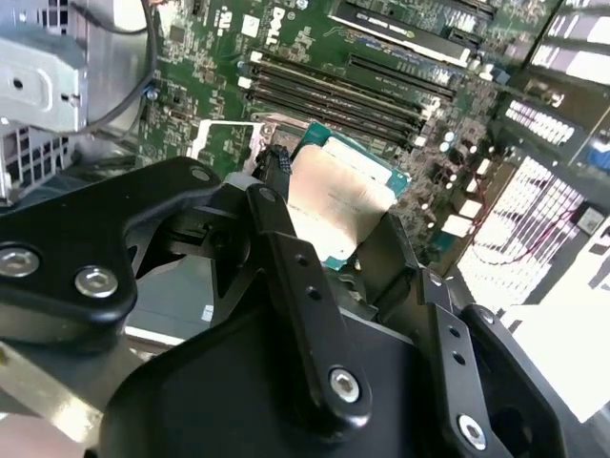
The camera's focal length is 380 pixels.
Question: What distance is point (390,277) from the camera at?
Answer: Roughly 13.5 cm.

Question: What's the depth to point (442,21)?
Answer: Roughly 28.0 cm.

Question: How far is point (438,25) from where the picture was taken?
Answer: It's 28.1 cm away.

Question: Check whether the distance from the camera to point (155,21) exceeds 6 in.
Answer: Yes.

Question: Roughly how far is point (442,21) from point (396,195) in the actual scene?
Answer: My estimate is 20.1 cm.

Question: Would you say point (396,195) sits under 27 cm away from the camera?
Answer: Yes.

